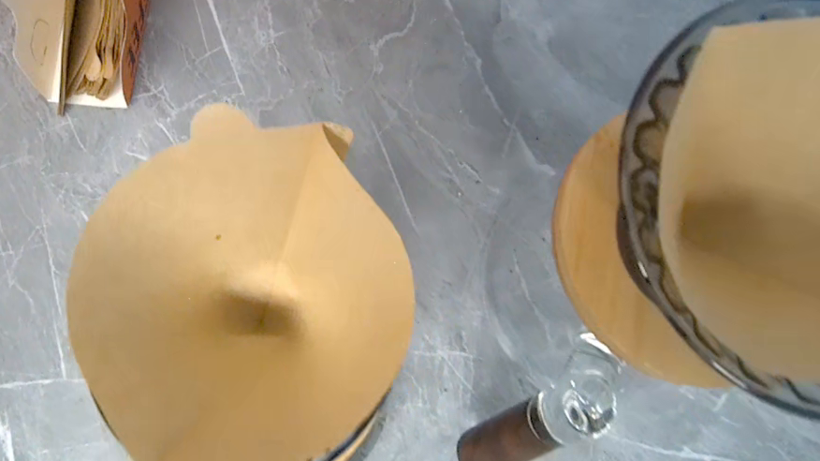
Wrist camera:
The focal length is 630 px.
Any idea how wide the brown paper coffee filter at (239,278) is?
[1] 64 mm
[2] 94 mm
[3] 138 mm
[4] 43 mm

2

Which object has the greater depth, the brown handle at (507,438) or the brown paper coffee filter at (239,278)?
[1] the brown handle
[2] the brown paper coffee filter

1

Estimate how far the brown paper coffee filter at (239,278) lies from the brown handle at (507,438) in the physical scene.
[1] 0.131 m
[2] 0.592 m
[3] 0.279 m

1

